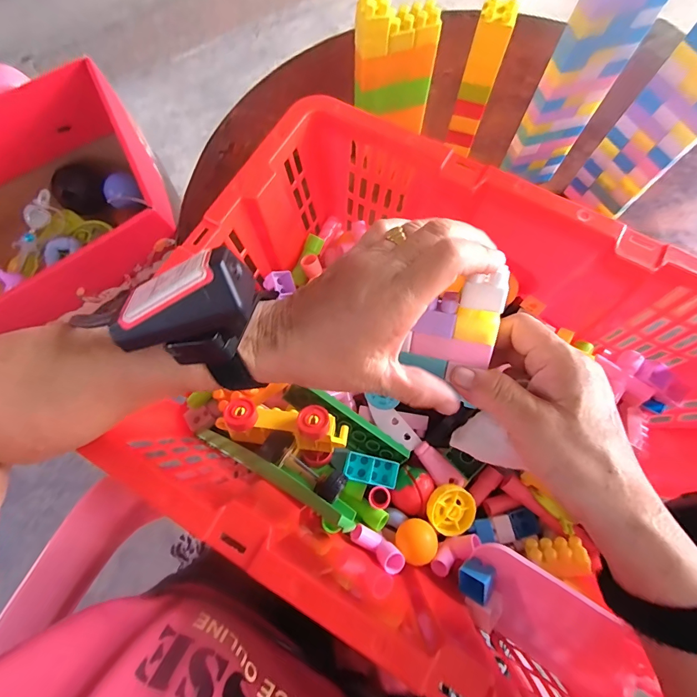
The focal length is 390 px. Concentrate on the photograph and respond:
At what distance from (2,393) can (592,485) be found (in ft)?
1.015

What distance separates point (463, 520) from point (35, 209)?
706 millimetres

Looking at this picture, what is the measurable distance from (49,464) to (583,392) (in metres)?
1.095

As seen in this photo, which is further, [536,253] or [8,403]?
[536,253]

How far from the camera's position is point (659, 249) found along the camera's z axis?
0.991 feet

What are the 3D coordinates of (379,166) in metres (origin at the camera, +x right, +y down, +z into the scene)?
(0.030, -0.172, 0.367)

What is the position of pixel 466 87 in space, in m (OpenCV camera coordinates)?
(0.123, -0.271, 0.404)

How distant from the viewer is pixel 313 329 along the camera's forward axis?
0.211 metres

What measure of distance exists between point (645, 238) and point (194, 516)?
390 millimetres

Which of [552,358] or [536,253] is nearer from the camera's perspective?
[552,358]

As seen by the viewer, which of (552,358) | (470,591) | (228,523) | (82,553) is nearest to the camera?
(552,358)

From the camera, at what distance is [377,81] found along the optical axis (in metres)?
0.443

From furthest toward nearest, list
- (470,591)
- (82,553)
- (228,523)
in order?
(82,553) → (470,591) → (228,523)

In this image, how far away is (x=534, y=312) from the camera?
38.5cm

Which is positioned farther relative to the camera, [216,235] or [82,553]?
[82,553]

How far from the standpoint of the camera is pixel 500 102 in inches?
22.46

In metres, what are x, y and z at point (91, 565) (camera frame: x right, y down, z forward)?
(-0.235, 0.199, 0.355)

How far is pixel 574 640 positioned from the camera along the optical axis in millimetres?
302

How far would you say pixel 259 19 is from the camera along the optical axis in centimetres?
128.8

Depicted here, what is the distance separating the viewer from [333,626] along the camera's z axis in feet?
0.745

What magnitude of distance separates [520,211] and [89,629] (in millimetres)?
421

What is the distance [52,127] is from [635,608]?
31.02 inches

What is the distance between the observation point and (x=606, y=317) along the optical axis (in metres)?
0.368
